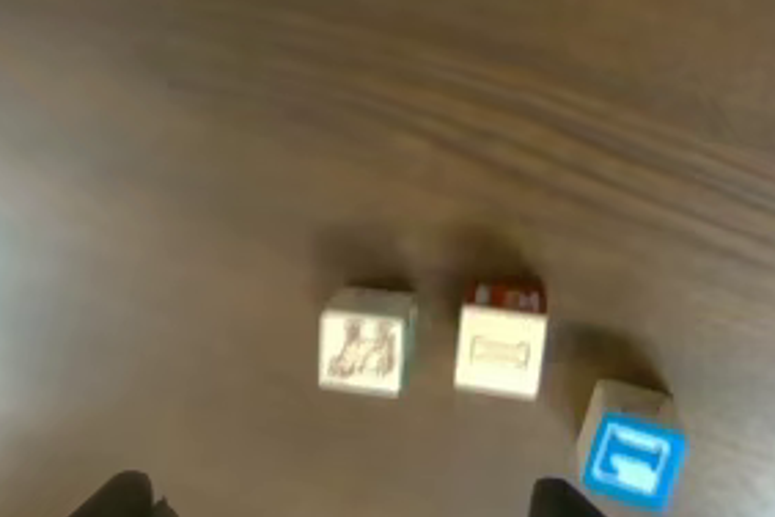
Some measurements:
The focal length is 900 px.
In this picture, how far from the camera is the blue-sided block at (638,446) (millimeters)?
Around 308mm
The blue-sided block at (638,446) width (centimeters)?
Around 2.9cm
